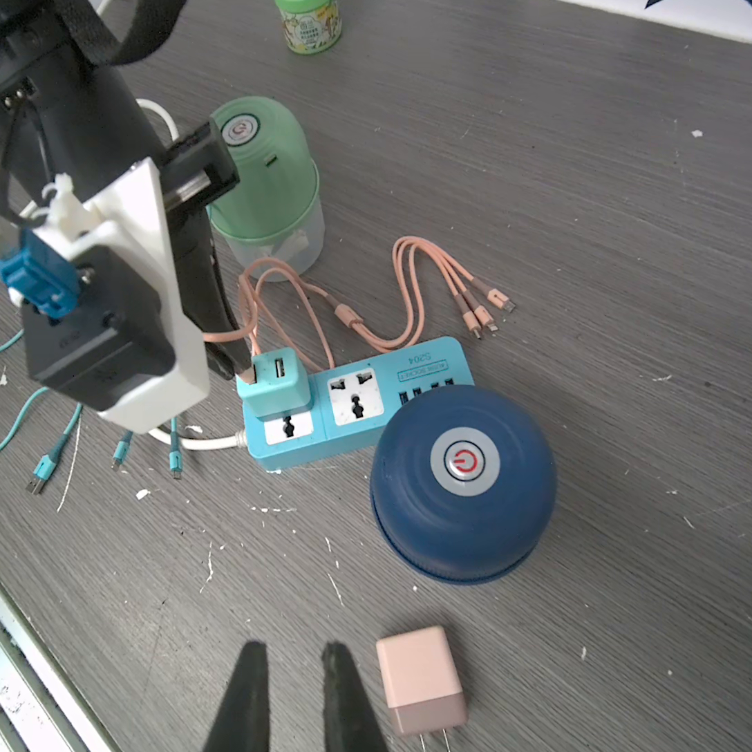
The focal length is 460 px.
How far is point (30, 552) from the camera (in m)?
0.36
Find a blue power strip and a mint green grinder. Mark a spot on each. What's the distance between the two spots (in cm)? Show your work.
Blue power strip: pixel (357, 394), depth ≈ 31.5 cm
Mint green grinder: pixel (265, 215), depth ≈ 32.9 cm
Offset in the image plane ≈ 13.4 cm
Depth offset = 32.9 - 31.5 = 1.4 cm
Distance = √(offset in the image plane² + depth offset²) = √(13.4² + 1.4²) = 13.5 cm
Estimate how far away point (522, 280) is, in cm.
35.8
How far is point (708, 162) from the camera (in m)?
0.36
